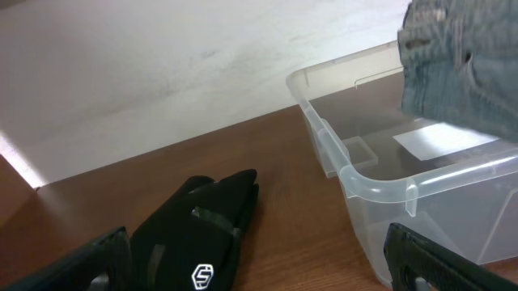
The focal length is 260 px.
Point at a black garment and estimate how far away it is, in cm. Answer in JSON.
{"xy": [186, 241], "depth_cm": 27.0}
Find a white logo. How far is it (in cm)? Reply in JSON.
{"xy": [204, 272], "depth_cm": 24.8}
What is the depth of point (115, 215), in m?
0.446
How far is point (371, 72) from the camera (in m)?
0.376
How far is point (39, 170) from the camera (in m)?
0.632
